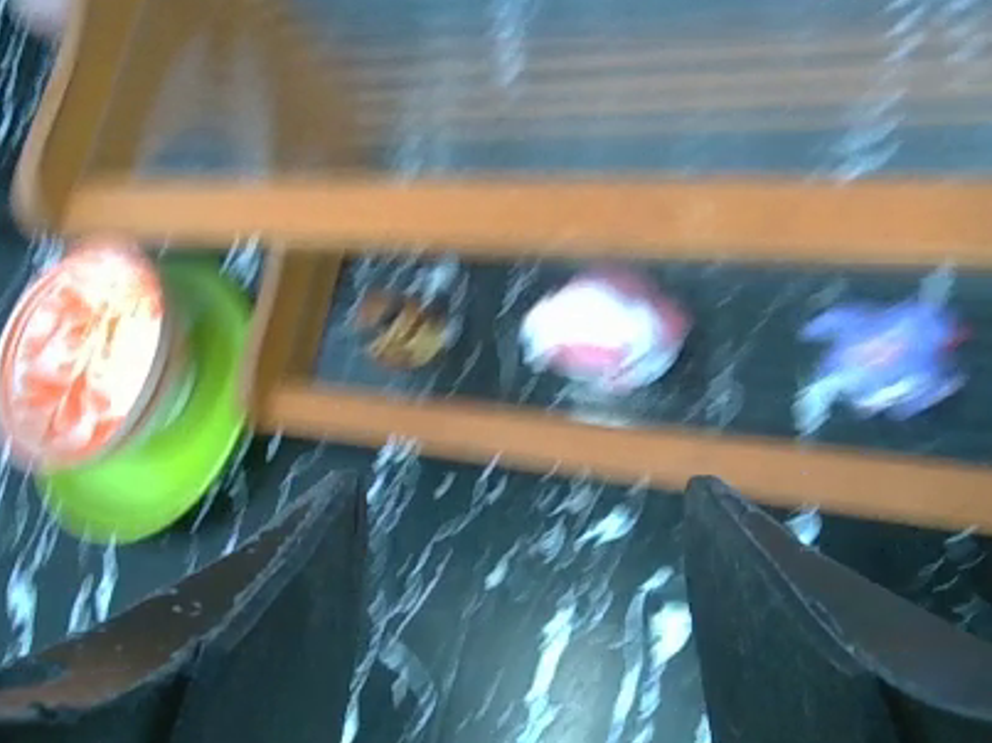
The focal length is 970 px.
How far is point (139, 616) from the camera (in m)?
0.091
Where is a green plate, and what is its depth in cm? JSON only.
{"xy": [134, 493], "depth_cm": 50.7}
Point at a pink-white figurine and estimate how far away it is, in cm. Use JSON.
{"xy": [609, 333], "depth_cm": 34.3}
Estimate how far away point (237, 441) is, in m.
0.482
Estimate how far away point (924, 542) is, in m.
0.349
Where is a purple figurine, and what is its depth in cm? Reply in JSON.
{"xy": [887, 362], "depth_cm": 30.1}
